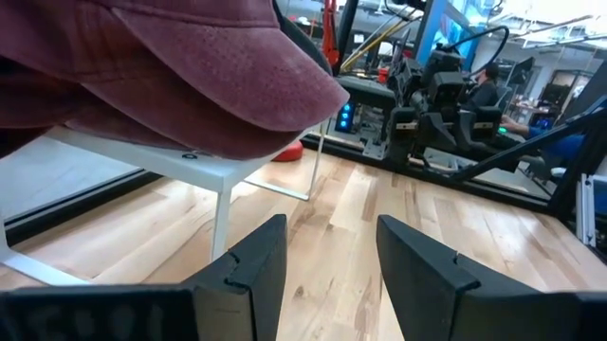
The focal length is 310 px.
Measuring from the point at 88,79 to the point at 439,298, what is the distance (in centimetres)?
21.3

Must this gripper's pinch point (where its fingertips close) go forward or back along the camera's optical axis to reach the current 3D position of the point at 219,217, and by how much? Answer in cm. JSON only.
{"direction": "forward", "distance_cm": 9.4}

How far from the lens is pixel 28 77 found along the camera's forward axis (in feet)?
0.602

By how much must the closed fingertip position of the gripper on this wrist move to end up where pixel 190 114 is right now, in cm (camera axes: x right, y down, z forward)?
(-8.8, -5.9, 9.6)

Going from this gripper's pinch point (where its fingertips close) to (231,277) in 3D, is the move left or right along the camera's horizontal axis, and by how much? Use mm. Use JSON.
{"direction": "left", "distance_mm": 25}

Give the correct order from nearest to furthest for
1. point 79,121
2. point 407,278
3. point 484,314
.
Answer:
1. point 484,314
2. point 407,278
3. point 79,121

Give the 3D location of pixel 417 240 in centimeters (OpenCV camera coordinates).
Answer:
(3.0, 1.8, 8.3)

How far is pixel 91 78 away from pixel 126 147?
47mm

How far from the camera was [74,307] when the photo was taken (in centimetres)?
3.5

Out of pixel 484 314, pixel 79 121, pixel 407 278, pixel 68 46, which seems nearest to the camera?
pixel 484 314

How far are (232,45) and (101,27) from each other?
0.075 metres

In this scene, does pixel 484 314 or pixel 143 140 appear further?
pixel 143 140

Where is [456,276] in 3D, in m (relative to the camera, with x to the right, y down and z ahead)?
(0.031, 0.021, 0.064)

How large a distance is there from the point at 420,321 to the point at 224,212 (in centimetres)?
15.5

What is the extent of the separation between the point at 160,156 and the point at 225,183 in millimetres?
50

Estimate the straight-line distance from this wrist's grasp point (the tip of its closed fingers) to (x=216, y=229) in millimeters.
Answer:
122

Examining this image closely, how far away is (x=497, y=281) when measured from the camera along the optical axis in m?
0.061

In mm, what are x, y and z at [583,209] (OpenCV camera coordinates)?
(526, 69, 576)

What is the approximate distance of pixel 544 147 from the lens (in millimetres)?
664

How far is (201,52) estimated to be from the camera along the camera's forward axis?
0.193 meters

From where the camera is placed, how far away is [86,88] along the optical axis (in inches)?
7.18

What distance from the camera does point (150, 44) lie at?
18.1 cm

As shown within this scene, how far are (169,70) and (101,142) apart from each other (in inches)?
2.87

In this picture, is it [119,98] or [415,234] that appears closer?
[415,234]

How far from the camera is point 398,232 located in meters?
0.089

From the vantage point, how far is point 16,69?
180 millimetres
